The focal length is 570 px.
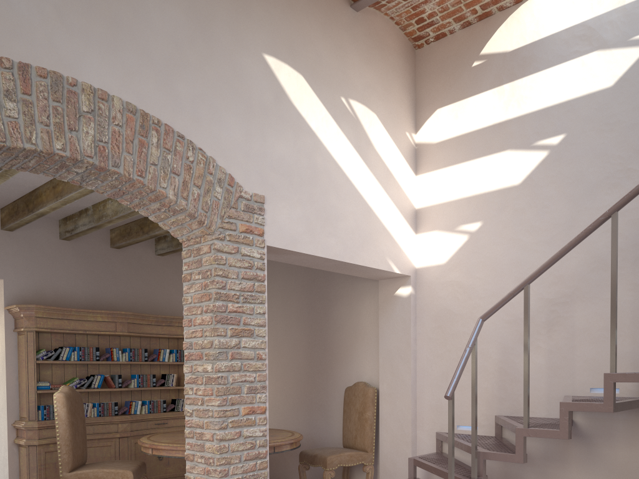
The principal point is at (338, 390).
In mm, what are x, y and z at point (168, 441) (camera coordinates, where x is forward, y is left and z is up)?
(4869, 1468, -442)

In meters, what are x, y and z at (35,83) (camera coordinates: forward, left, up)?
(2.86, 1.53, 1.55)

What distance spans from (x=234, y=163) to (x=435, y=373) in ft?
8.52

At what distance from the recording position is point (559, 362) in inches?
178

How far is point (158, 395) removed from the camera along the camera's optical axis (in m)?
6.57

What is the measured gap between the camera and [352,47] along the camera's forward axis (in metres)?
4.67

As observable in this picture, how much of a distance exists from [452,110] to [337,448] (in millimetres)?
3361

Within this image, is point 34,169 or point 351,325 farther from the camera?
point 351,325

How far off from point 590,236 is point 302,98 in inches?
95.6

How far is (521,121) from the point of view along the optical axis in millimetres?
4677

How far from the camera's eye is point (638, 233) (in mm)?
4121

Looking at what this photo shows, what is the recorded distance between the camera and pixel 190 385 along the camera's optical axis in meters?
3.93

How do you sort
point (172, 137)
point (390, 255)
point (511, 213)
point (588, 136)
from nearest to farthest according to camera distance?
1. point (172, 137)
2. point (588, 136)
3. point (511, 213)
4. point (390, 255)

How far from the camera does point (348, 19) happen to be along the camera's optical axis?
463cm

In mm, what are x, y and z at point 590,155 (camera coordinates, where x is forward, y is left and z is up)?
(4328, -1923, 1799)

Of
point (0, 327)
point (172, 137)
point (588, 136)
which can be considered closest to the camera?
point (172, 137)

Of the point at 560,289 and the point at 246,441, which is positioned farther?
the point at 560,289

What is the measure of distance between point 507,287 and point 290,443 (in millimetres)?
2298

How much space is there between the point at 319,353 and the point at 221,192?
2.80m

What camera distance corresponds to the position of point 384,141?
502cm

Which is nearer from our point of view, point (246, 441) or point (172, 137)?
point (172, 137)

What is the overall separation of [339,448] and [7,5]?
165 inches

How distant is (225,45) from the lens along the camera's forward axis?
3.73 m
